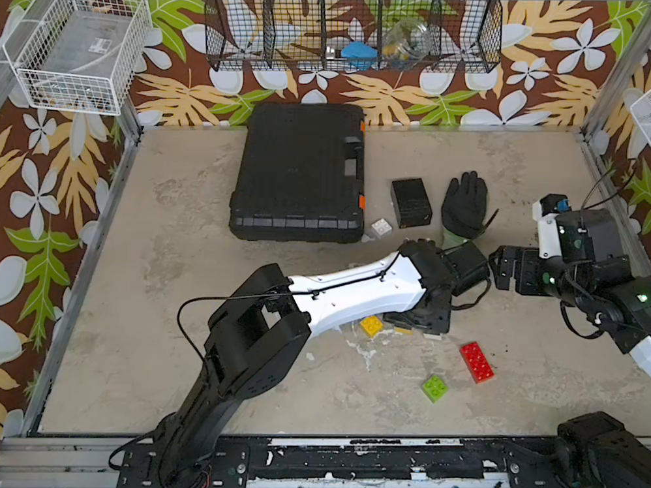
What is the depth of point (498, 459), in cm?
76.5
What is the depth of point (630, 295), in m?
0.516
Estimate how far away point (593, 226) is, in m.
0.561
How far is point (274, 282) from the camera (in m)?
0.513
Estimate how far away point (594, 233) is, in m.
0.561
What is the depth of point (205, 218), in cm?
105.9
